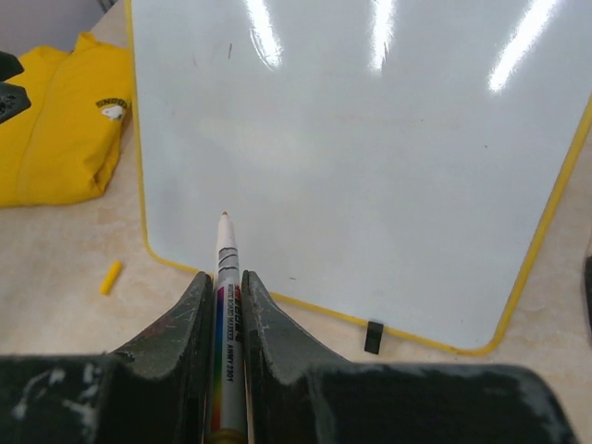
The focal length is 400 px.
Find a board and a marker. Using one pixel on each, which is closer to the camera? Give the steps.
Board: at (374, 124), depth ≈ 29.5 cm
Marker: at (227, 420), depth ≈ 9.2 cm
Compare the depths: 9.2 < 29.5
Closer to the camera: marker
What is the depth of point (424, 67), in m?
0.267
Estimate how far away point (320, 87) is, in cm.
30.1
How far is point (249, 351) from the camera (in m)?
0.101
